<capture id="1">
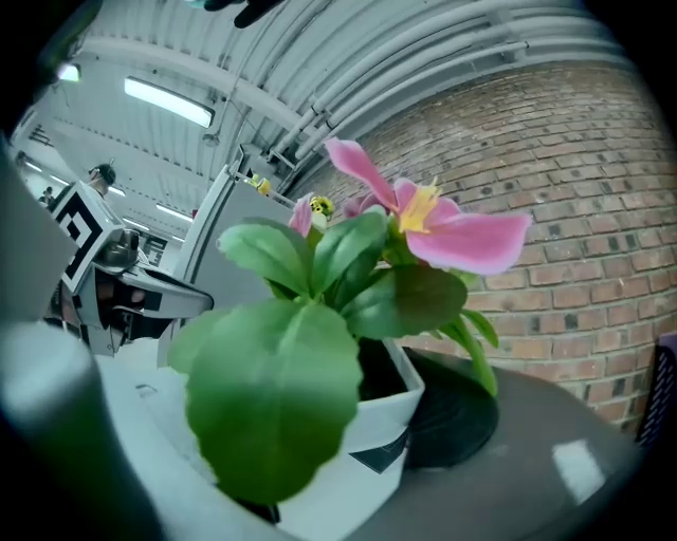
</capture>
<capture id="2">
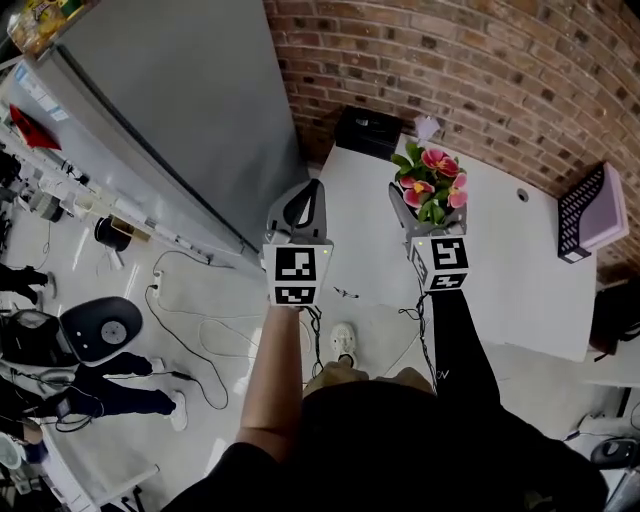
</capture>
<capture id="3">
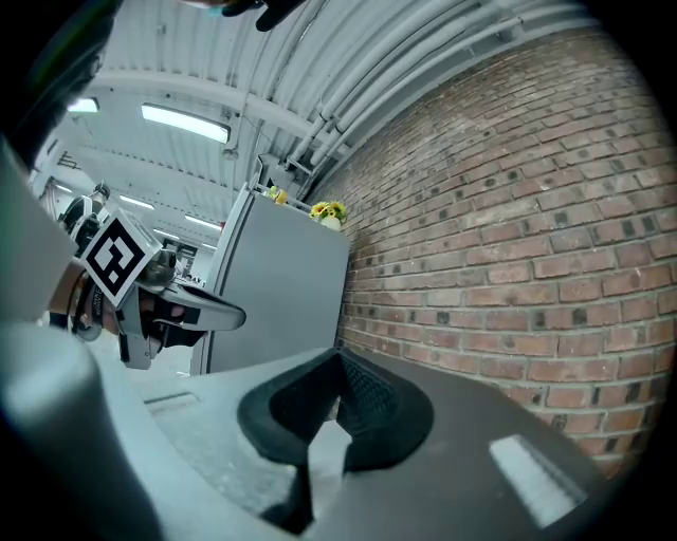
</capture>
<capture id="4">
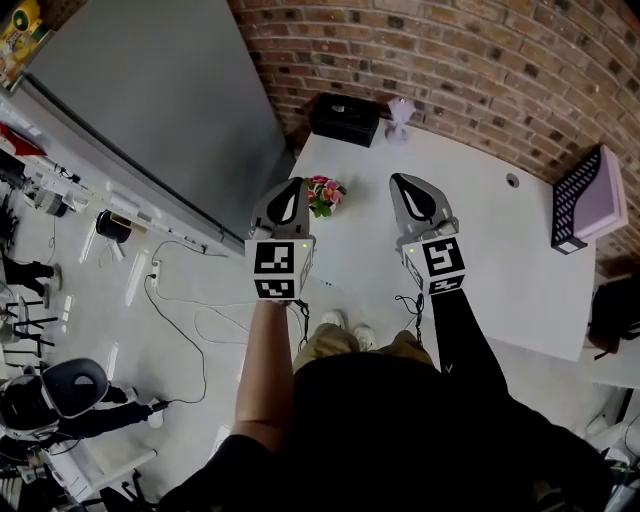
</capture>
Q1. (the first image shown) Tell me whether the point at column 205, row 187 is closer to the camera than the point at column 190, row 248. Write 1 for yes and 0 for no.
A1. 0

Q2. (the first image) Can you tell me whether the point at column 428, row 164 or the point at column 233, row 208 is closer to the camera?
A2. point at column 233, row 208

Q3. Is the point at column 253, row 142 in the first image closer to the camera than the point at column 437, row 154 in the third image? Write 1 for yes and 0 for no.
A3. 0

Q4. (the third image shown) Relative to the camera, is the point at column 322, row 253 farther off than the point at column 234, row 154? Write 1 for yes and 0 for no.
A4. 0

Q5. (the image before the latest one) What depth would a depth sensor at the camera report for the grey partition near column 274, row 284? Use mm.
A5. 567

